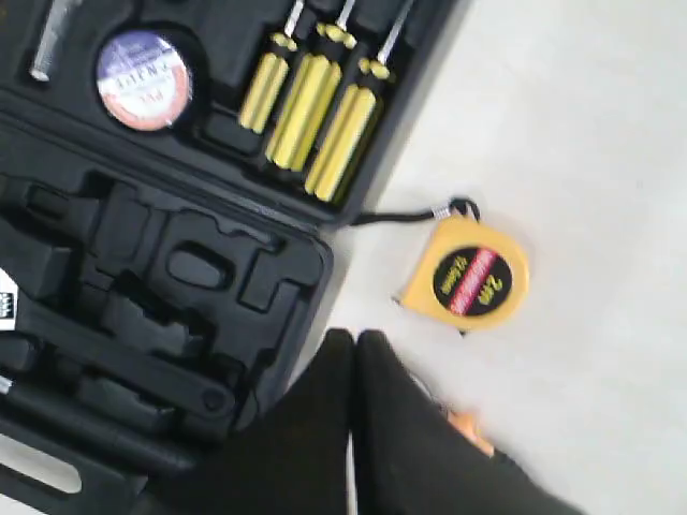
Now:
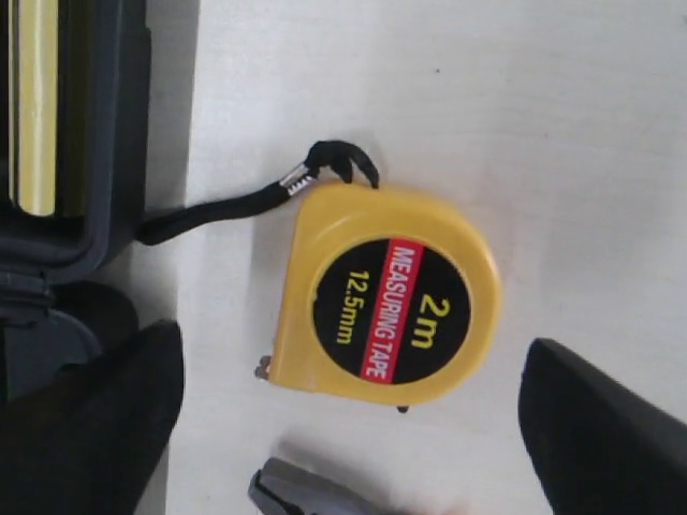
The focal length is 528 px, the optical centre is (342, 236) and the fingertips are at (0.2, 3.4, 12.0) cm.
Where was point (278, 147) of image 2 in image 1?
[432, 193]
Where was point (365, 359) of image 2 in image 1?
[453, 302]
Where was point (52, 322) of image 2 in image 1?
[310, 248]
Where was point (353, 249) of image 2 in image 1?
[461, 248]
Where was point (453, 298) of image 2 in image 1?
[504, 280]
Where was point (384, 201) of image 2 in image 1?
[482, 228]
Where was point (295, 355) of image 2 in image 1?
[418, 293]
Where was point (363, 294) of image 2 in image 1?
[461, 270]
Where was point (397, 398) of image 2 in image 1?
[463, 325]
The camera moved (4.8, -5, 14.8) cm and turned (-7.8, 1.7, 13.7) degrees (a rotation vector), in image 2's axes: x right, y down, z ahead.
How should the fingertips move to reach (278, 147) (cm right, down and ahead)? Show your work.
Same point in image 1: (432, 193)
Lens distortion: small
With the camera's turn undone = (432, 193) rotated by (7.8, -1.7, -13.7) degrees = (396, 102)
Disparity in x = 396 - 278 = 118 px
Pixels from centre = 396 - 342 = 54 px
Depth = (focal length · move right - pixels from centre · move ahead) / disparity = (528 · 4.8 - 54 · 14.8) / 118 = (2534.4 - 799.2) / 118 = 1735.2 / 118 = 14.7 cm
Right of the camera = (x - centre x) · depth / focal length = (278 - 342) · 14.7 / 528 = -1.8 cm
Down from the camera = (y - centre y) · depth / focal length = (147 - 236) · 14.7 / 528 = -2.5 cm
Offset = (right, down, depth) - fingertips = (-1.8, -2.5, 14.7) - (0.2, 3.4, 12.0) = (-2.0, -5.9, 2.7) cm
Between the fingers? no
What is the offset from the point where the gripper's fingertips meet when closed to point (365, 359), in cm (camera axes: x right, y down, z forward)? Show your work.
Same point in image 1: (453, 302)
Lens distortion: small
With the camera's turn undone = (453, 302) rotated by (7.8, -1.7, -13.7) degrees = (440, 204)
Disparity in y = 204 - 359 = -155 px
Pixels from centre = 204 - 236 = -32 px
Depth = (focal length · move down - pixels from centre · move ahead) / disparity = (528 · (-5) - (-32) · 14.8) / (-155) = (-2640 - (-473.6)) / (-155) = -2166.4 / (-155) = 14.0 cm
Right of the camera = (x - centre x) · depth / focal length = (365 - 342) · 14.0 / 528 = 0.6 cm
Down from the camera = (y - centre y) · depth / focal length = (359 - 236) · 14.0 / 528 = 3.3 cm
Offset = (right, down, depth) - fingertips = (0.6, 3.3, 14.0) - (0.2, 3.4, 12.0) = (0.4, -0.1, 2.0) cm
Between the fingers? no
